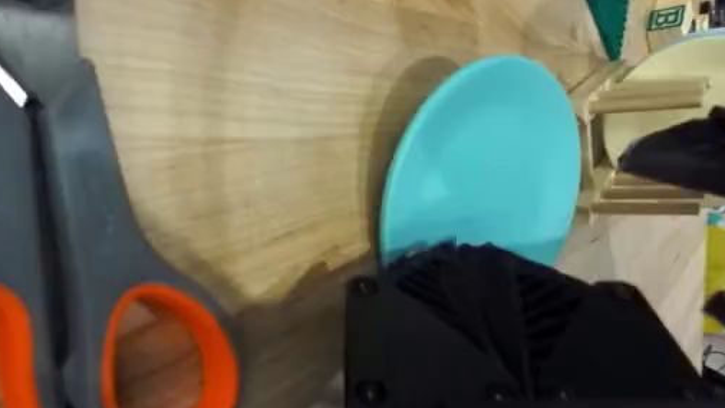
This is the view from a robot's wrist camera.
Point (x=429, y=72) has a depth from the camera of 214 mm.
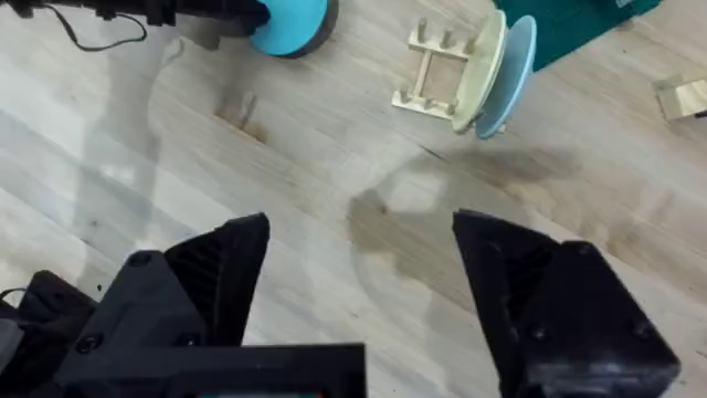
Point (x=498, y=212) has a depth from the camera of 451 mm.
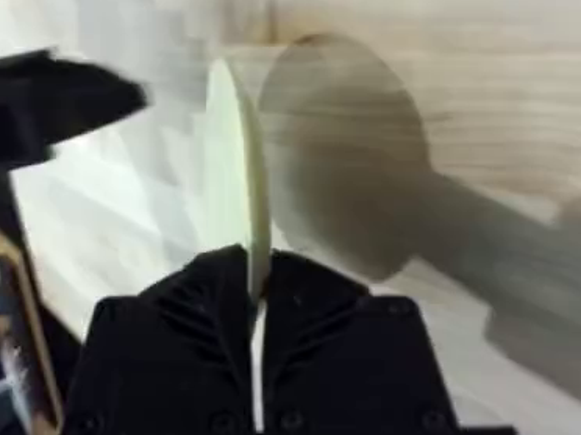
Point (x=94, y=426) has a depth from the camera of 112 mm.
